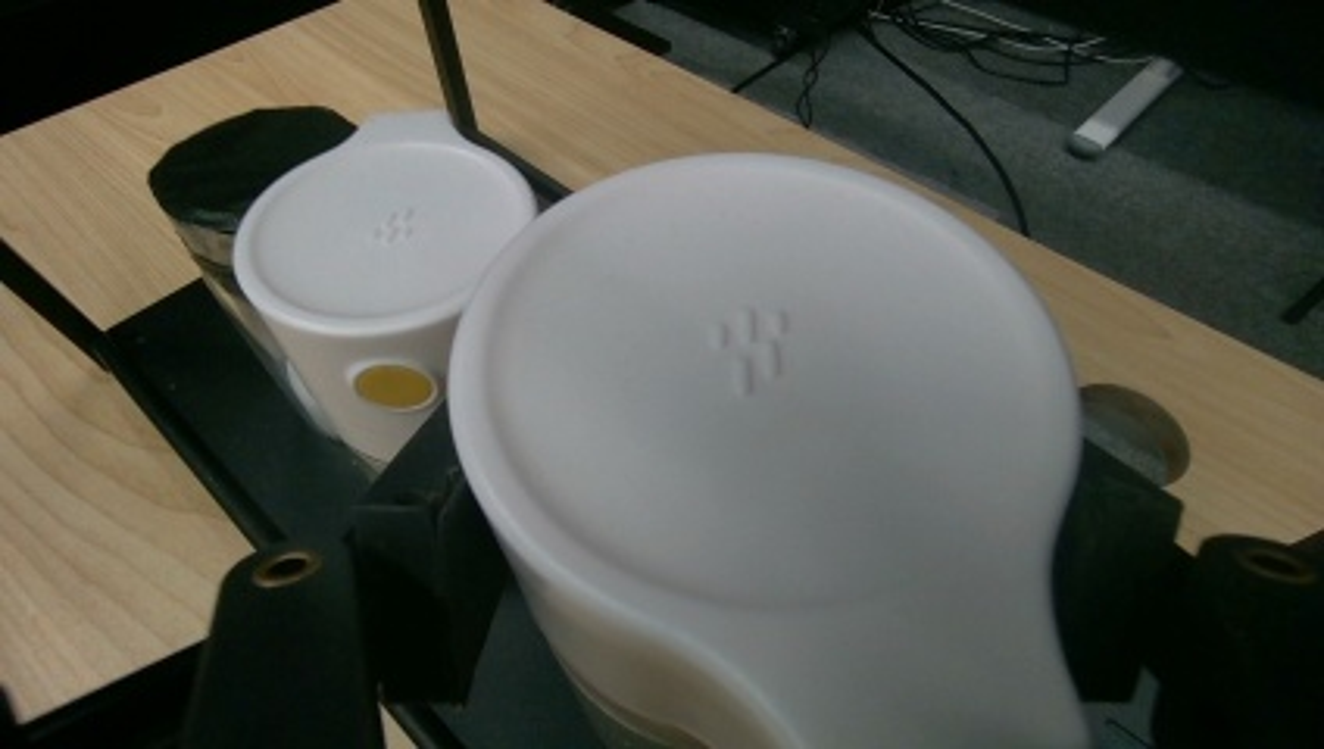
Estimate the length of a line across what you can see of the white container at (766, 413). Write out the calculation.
Real span ≈ 6.3 cm
Opposite edges: (460, 450), (1075, 450)
Apparent span = 1075 − 460 = 615 px
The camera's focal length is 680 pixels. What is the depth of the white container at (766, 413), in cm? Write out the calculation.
Depth = focal length × real span / apparent span = 680 × 6.3 / 615 = 7.0 cm
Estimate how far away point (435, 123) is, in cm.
15.7
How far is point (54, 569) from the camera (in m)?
0.238
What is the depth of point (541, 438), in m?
0.072
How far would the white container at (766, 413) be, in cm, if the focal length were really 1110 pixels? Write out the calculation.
Depth = focal length × real span / apparent span = 1110 × 6.3 / 615 = 11.4 cm
